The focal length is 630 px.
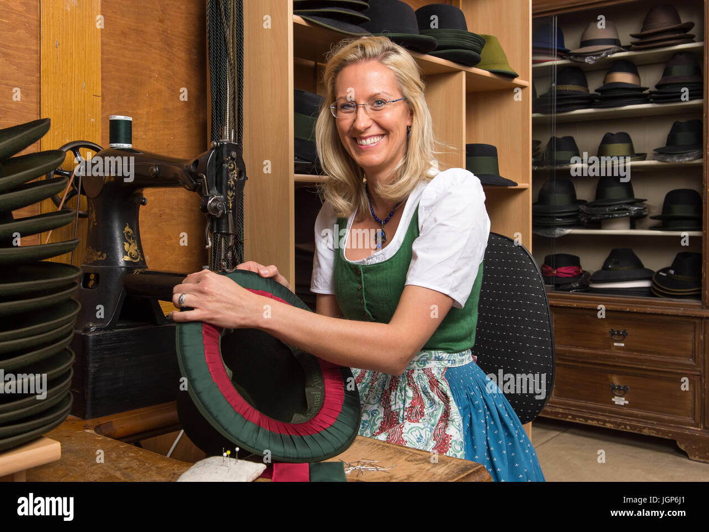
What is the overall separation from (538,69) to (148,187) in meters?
2.55

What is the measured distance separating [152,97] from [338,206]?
1.91 feet

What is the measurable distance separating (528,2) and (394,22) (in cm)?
109

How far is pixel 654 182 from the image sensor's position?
354cm

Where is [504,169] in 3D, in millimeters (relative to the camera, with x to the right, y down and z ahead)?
(713, -457, 2976)

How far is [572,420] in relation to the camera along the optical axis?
3314mm

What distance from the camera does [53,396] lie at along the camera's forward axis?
744 mm

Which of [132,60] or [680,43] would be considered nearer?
[132,60]

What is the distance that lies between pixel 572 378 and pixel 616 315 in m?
0.41

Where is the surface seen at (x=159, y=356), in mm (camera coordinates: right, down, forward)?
(-395, 184, 1267)

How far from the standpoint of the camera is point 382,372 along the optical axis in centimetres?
130

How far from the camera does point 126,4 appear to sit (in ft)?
5.16

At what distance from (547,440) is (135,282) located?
8.68ft

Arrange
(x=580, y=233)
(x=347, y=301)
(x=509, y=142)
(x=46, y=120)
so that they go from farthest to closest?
(x=580, y=233), (x=509, y=142), (x=347, y=301), (x=46, y=120)

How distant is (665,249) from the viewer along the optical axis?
349cm

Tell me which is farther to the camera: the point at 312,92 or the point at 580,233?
the point at 580,233

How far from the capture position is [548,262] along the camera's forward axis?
11.3 feet

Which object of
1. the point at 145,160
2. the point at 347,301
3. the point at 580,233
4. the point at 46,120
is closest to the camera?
the point at 46,120

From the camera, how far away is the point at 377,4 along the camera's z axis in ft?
6.88

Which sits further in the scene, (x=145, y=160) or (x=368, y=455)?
(x=145, y=160)

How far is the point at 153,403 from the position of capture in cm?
126

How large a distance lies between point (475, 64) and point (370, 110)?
1.25 m

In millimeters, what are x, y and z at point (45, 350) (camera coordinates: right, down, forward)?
(-362, 99, 733)
